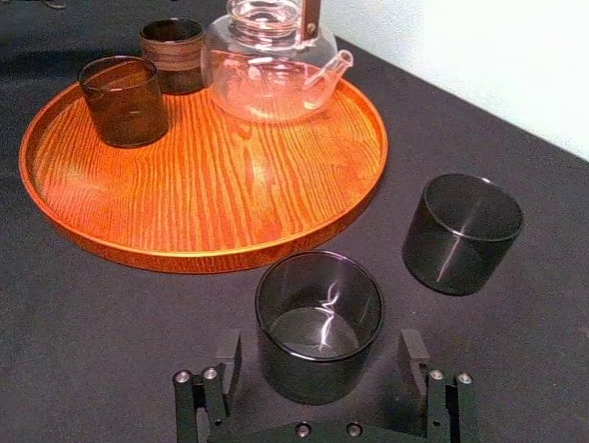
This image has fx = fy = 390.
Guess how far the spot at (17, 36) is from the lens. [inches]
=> Estimated at 21.2 inches.
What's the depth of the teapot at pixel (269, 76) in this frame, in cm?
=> The camera is 36.2 centimetres from the teapot at pixel (269, 76).
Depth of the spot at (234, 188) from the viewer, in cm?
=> It's about 33.2 centimetres away.
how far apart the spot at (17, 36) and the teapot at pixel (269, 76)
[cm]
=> That's roughly 40.8 centimetres.
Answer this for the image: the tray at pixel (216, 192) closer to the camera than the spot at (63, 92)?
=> yes
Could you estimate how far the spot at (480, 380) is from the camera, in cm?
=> Depth: 22.7 centimetres.
